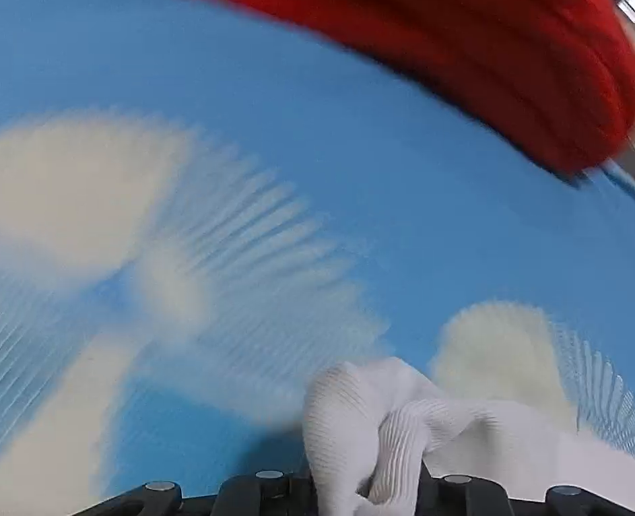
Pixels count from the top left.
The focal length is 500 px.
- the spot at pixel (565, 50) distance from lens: 45.5 cm.
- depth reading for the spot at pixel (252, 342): 24.7 cm.
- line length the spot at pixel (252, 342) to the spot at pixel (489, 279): 21.3 cm.
